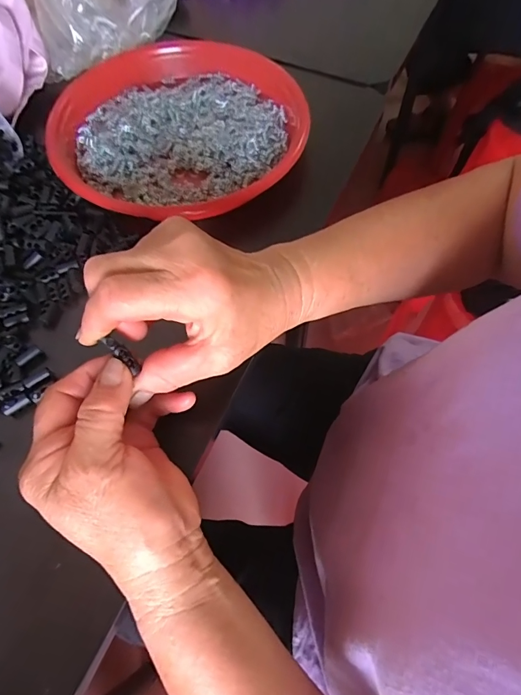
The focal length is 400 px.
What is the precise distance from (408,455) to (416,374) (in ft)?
0.193

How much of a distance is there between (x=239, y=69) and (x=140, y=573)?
48.6 cm

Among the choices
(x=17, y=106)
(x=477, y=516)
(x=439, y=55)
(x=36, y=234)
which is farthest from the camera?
(x=439, y=55)

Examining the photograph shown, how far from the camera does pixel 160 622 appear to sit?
19.1 centimetres

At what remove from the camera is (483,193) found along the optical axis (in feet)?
0.986

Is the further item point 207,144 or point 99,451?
point 207,144

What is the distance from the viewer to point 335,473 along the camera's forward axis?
37.4 centimetres

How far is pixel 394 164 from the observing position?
5.604ft

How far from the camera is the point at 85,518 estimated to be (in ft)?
0.621

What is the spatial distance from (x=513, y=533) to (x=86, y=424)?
0.210 metres

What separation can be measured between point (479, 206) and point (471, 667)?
0.933 ft

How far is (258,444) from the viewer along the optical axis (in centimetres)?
56.7

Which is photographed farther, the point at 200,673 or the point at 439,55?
the point at 439,55

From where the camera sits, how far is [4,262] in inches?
13.20

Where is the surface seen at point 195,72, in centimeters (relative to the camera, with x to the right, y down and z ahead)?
(-7.0, -29.6, 46.0)

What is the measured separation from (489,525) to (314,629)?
0.232 m

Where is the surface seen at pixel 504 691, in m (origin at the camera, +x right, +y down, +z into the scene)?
(0.092, 0.130, 0.139)

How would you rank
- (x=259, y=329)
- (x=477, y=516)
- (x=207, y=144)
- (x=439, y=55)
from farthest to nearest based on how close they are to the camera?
(x=439, y=55), (x=207, y=144), (x=259, y=329), (x=477, y=516)

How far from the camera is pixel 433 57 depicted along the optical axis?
1.105 m

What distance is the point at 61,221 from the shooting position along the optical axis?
354 millimetres

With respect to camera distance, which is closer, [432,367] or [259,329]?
[259,329]

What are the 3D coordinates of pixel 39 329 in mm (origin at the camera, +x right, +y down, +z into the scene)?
(-178, -13, 329)

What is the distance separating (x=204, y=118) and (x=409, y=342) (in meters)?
0.336
